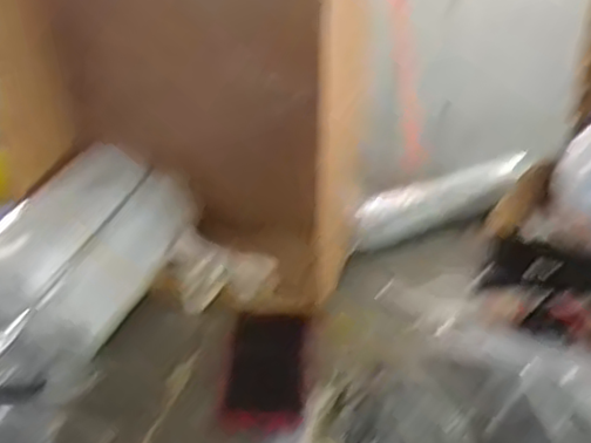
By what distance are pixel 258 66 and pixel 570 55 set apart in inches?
33.40

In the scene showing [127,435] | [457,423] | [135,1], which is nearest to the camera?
[457,423]

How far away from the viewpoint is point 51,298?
712mm

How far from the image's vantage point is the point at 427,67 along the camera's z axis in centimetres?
163.4

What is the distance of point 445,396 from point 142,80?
24.12 inches

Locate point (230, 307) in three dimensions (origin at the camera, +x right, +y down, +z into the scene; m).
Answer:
(-0.068, 0.090, 0.784)

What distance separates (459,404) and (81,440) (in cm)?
29.7

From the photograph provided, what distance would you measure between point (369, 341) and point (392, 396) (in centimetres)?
17.1

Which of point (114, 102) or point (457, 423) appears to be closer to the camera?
point (457, 423)

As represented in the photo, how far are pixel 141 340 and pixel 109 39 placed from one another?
0.416 meters

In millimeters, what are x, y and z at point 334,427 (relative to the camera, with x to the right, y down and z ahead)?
(30, 159, 586)

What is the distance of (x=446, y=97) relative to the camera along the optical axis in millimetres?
1654

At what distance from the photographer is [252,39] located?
1.036m

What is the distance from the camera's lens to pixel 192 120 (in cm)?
106.5

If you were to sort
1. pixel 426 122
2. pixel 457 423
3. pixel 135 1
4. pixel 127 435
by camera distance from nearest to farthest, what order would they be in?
pixel 457 423
pixel 127 435
pixel 135 1
pixel 426 122

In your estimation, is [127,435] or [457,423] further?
[127,435]

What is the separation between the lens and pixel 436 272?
0.883m

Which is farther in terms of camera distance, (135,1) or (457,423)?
(135,1)

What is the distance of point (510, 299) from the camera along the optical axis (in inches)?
30.82

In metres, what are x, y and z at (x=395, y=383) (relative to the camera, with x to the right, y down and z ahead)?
(0.079, 0.130, 0.609)

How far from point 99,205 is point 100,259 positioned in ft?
0.244

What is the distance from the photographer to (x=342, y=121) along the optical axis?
738 mm

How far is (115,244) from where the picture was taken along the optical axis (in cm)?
81.2
